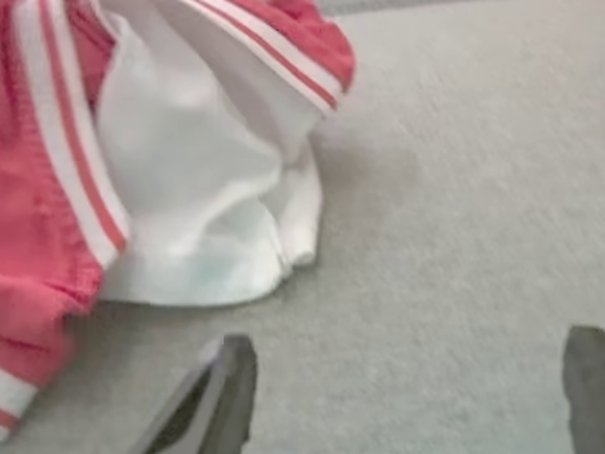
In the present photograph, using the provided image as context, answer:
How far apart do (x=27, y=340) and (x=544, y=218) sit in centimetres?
16.0

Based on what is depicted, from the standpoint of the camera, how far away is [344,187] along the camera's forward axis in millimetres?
276

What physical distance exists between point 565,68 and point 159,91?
0.20 m

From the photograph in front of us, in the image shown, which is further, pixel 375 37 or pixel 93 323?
pixel 375 37

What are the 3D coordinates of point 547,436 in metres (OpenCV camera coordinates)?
(0.061, 0.052, 0.181)

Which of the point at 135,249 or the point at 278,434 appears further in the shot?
the point at 135,249

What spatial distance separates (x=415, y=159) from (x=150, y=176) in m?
0.10

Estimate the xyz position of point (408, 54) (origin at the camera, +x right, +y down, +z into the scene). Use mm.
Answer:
(52, -84, 377)

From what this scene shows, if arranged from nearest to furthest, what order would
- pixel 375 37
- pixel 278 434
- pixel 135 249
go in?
pixel 278 434
pixel 135 249
pixel 375 37

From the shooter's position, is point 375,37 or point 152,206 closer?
point 152,206

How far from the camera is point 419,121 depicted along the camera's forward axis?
12.26 inches

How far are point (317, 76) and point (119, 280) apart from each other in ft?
0.30

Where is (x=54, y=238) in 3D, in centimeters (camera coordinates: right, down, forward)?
(-6.6, 0.4, 21.4)

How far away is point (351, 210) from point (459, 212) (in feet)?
0.12

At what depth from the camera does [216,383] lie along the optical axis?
0.10 meters

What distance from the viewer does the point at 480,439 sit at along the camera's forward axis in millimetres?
183

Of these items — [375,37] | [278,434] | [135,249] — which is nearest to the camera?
[278,434]

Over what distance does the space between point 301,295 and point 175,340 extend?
3.9 centimetres

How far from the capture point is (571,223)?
0.798 ft

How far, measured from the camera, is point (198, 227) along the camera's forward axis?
23.2 centimetres

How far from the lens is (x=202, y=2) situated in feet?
0.79

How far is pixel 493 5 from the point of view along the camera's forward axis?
0.43 m

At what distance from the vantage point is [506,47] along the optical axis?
371 millimetres
